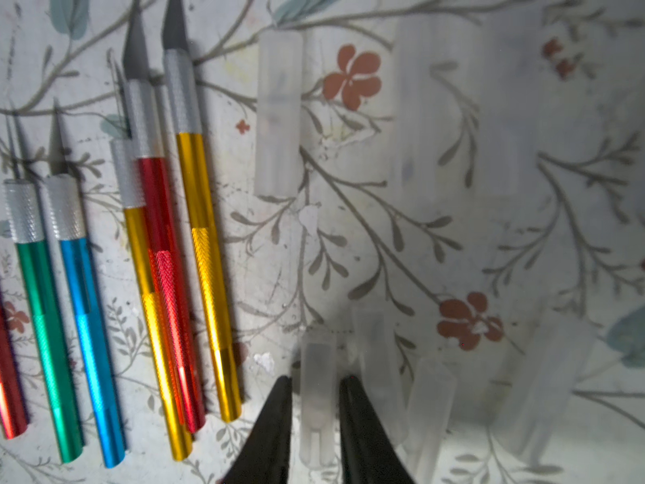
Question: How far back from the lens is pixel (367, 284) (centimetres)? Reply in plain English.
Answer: I'd estimate 8.7 cm.

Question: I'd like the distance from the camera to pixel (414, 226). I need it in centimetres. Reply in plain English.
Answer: Somewhere near 8.1 cm.

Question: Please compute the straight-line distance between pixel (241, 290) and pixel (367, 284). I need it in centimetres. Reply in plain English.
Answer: About 4.3 cm.

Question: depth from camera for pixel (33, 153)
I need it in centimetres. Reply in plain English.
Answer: Depth: 9.6 cm.

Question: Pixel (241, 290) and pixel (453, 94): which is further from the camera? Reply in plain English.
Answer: Pixel (241, 290) is more distant.

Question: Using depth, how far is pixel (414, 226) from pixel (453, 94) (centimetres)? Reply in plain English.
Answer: About 3.4 cm, straight-line.

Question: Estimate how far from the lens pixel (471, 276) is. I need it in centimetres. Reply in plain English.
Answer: Estimated at 8.1 cm.

